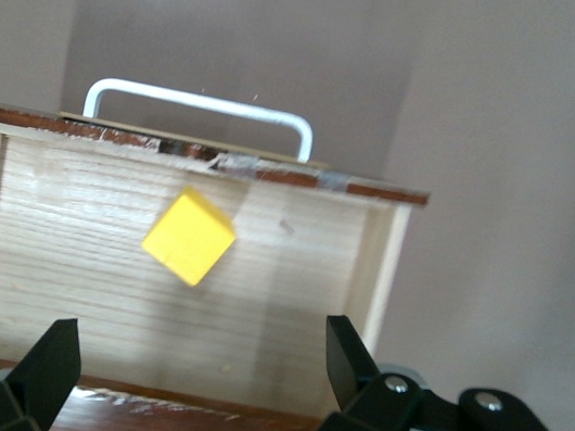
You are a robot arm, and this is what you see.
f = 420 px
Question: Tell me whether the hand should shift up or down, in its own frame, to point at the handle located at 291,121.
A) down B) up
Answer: B) up

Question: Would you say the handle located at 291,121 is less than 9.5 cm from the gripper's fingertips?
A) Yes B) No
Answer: B) No

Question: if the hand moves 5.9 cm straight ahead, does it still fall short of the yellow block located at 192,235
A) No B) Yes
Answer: B) Yes

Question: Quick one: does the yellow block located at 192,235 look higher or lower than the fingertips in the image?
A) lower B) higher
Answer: B) higher

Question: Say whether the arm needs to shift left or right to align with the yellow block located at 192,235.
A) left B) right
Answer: A) left

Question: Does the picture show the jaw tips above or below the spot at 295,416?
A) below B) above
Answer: B) above

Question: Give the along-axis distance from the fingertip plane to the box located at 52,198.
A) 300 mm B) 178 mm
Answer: B) 178 mm

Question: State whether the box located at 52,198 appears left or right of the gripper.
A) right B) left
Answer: B) left

